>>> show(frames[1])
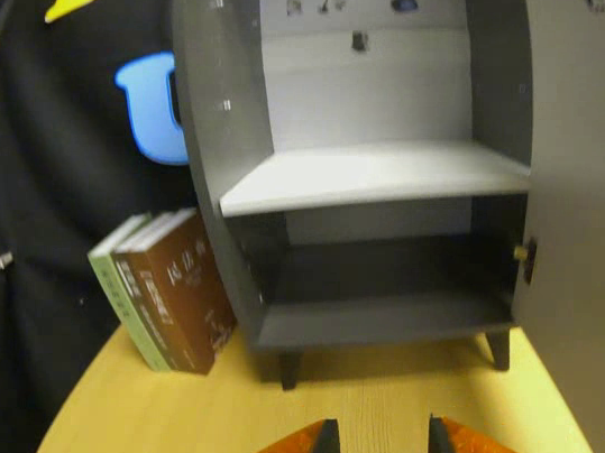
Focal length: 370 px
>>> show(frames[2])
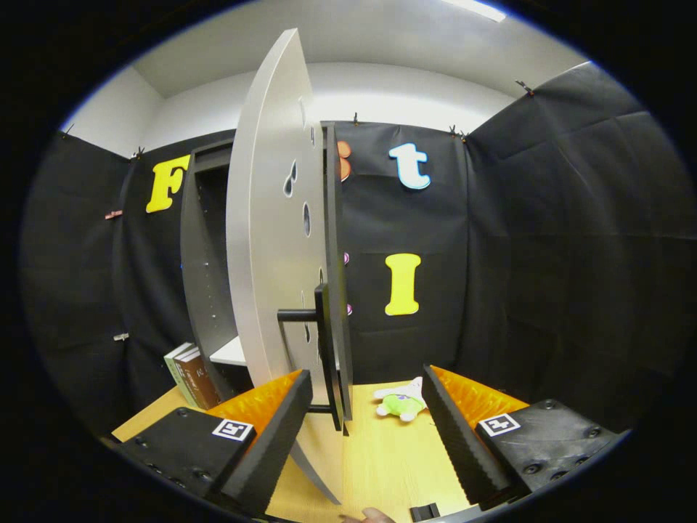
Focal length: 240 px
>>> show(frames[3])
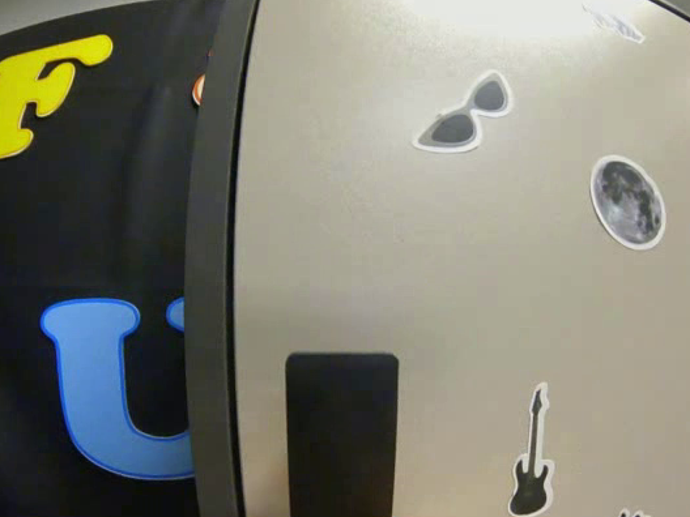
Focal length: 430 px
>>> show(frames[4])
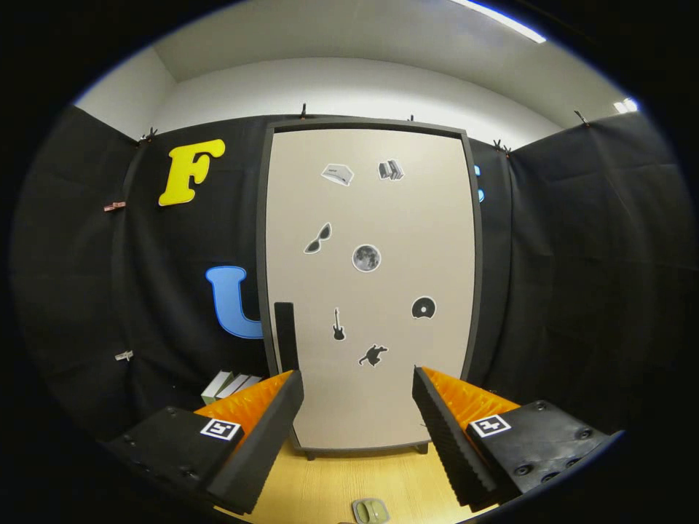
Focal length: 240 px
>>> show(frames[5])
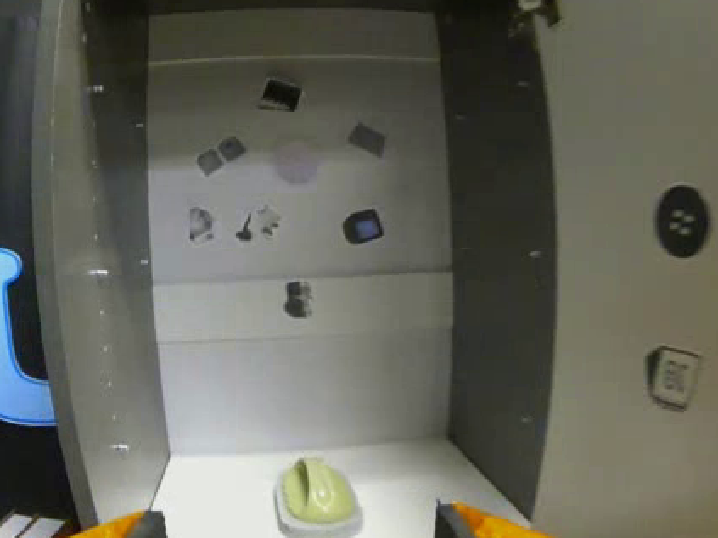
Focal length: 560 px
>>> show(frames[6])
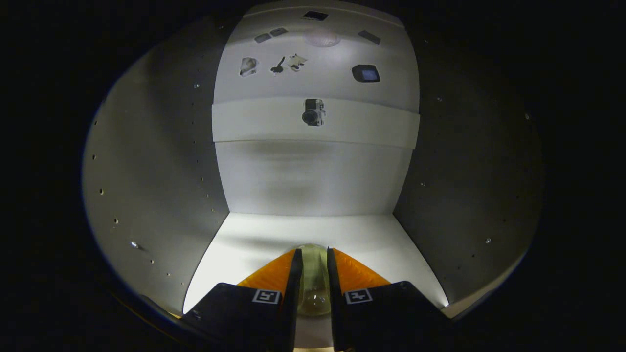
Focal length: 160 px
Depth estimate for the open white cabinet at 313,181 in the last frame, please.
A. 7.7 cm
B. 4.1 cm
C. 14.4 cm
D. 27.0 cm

D. 27.0 cm

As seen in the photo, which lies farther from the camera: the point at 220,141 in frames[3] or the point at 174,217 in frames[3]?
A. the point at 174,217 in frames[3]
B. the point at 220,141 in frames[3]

A. the point at 174,217 in frames[3]

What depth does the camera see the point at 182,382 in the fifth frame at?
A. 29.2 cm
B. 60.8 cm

B. 60.8 cm

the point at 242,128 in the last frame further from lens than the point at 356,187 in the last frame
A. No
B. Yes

A. No

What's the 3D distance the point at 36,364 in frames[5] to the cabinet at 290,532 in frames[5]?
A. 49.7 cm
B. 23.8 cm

A. 49.7 cm

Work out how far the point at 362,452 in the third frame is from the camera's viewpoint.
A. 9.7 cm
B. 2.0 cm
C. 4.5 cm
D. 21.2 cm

A. 9.7 cm

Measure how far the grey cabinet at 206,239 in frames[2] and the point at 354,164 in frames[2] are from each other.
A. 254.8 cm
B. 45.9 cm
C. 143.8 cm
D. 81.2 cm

D. 81.2 cm

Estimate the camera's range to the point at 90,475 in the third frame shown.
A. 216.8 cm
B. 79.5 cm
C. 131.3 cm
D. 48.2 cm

D. 48.2 cm

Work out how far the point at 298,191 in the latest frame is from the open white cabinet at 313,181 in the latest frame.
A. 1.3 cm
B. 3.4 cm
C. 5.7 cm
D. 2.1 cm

B. 3.4 cm

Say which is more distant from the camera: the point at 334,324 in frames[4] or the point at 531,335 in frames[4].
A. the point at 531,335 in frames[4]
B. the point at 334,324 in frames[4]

A. the point at 531,335 in frames[4]

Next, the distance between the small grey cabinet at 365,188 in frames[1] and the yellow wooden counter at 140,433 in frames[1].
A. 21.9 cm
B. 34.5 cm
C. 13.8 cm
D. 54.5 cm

D. 54.5 cm

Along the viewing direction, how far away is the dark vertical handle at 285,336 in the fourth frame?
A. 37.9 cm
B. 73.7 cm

A. 37.9 cm

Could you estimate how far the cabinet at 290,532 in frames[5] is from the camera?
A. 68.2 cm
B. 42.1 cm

B. 42.1 cm

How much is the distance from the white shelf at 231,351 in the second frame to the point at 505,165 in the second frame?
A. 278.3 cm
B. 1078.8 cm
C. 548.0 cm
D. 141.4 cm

D. 141.4 cm

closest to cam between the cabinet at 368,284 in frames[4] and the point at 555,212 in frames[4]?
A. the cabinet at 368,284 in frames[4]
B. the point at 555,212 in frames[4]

A. the cabinet at 368,284 in frames[4]

